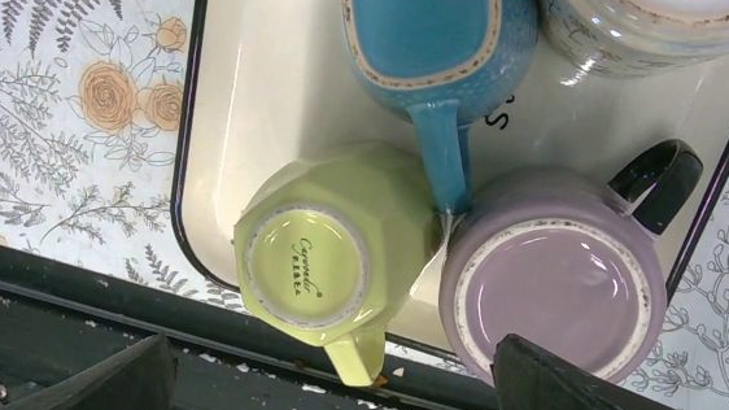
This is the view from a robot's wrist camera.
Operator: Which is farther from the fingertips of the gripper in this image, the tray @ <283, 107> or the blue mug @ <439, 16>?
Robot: the tray
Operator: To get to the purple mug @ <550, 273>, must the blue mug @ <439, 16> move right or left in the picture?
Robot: right
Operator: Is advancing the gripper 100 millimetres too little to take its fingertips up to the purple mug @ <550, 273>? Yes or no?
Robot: no
